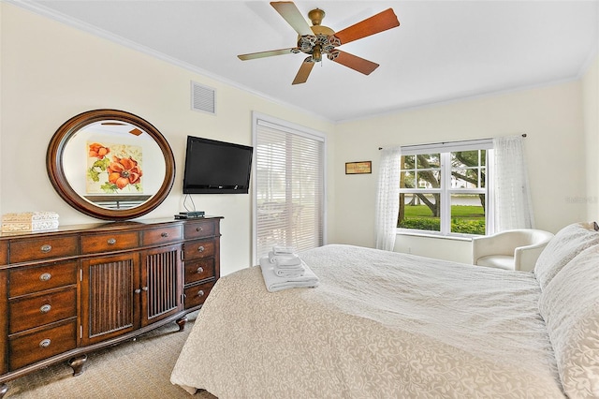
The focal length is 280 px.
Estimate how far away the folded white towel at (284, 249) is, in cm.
208.6
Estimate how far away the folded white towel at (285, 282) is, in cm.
173.2
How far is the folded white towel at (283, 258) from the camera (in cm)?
186.1
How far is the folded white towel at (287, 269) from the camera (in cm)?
180.5
